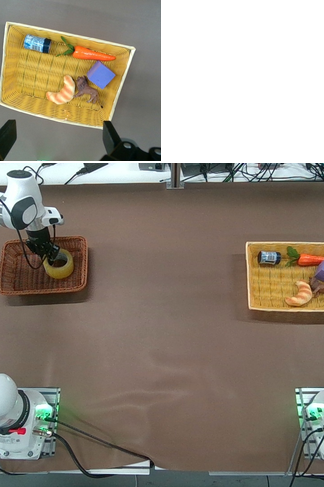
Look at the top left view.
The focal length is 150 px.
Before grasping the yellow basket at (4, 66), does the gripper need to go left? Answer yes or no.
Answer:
Yes
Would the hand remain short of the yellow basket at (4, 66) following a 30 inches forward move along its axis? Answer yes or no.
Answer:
No
